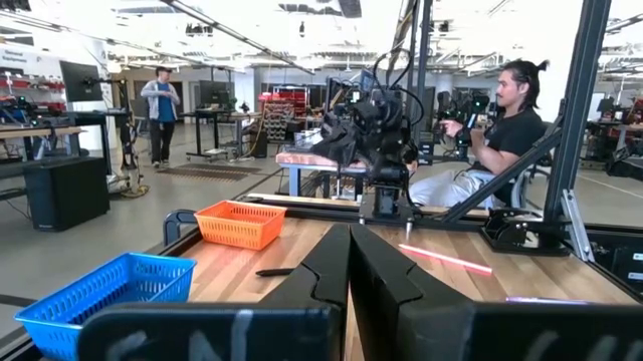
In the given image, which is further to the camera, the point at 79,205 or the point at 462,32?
the point at 462,32

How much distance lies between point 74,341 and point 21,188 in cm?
379.1

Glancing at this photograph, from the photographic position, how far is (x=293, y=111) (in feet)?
15.868

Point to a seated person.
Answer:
[490,135]

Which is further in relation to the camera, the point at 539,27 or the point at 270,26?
the point at 270,26

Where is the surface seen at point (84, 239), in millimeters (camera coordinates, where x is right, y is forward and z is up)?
(-1898, 2563, -445)

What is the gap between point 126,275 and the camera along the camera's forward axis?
45.2cm

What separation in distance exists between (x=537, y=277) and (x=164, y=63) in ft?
17.787

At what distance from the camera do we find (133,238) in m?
2.604

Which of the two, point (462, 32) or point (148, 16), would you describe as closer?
point (462, 32)

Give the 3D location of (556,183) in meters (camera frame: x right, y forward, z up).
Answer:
(0.492, 0.683, 0.001)

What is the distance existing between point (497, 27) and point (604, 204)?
2362 millimetres

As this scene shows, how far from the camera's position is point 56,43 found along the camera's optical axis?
4272 millimetres

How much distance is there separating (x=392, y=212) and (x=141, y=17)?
5.189 metres

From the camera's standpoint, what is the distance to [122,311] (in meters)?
0.034

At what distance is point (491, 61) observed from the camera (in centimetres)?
412.3

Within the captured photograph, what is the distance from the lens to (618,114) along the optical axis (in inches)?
167.57

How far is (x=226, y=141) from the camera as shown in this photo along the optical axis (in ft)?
17.850
